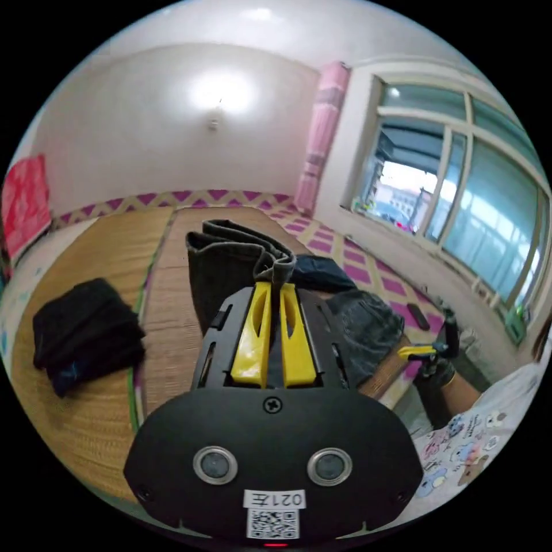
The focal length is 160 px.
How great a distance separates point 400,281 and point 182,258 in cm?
137.4

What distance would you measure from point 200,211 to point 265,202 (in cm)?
87.4

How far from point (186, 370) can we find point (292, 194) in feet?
7.28

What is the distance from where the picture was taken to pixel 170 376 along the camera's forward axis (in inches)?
11.82

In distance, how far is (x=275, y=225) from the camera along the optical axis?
1.35 metres

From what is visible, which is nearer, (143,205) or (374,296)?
(374,296)

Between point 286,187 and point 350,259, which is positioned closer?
point 350,259

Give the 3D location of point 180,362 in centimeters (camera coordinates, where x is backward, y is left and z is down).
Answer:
(-33.9, 24.9, 20.8)

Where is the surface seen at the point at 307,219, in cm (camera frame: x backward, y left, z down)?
(-184.1, -35.2, -73.2)

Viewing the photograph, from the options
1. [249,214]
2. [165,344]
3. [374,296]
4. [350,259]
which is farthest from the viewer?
[249,214]

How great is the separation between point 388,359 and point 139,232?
4.984 feet

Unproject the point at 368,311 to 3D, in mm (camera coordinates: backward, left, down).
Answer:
(-584, -361, 125)

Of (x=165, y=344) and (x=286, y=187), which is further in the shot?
(x=286, y=187)

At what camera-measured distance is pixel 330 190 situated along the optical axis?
5.207 ft

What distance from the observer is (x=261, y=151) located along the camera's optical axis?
1.50 meters

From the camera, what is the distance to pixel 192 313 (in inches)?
18.55

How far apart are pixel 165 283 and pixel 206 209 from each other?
1.25 meters

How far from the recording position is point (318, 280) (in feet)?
2.23

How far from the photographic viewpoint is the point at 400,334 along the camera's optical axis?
512 mm

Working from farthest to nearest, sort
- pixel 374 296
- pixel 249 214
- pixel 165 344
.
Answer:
pixel 249 214
pixel 374 296
pixel 165 344

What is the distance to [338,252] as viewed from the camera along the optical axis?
1149 millimetres

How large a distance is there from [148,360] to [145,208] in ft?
5.92

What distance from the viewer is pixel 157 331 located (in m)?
0.39
